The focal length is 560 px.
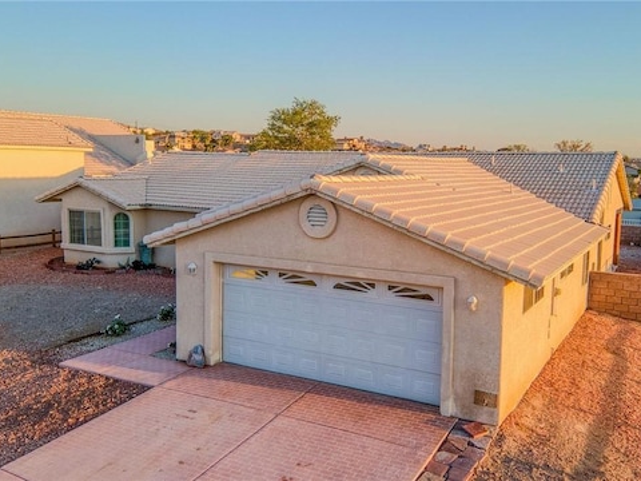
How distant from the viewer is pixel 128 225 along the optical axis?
74.1 feet

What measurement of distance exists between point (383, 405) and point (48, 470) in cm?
489

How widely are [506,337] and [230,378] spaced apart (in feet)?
16.7

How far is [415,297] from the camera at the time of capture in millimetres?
9241

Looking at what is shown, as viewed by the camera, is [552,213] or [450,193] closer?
[450,193]

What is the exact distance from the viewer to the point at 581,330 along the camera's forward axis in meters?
13.8

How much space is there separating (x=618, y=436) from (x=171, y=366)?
317 inches

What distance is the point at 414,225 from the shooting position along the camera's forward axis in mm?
8701

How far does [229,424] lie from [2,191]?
22.9 m

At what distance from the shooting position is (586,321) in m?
14.6

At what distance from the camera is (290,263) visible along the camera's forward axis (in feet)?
33.6

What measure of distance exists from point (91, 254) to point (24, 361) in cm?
1135

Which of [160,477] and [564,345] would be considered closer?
[160,477]

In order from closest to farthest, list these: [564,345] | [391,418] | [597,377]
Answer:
[391,418] < [597,377] < [564,345]

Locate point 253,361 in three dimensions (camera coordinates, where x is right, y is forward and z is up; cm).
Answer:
(-131, 1104, -236)

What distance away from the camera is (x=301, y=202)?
10014mm

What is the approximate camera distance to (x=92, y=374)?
10949 mm

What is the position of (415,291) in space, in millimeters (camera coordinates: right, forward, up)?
(1597, 9241, -858)

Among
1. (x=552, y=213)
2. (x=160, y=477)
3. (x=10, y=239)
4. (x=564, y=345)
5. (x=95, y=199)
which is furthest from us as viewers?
(x=10, y=239)

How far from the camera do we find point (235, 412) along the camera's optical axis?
29.8ft

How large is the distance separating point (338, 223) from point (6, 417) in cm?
622

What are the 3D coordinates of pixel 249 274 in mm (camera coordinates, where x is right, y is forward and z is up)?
(-1378, 10985, -662)
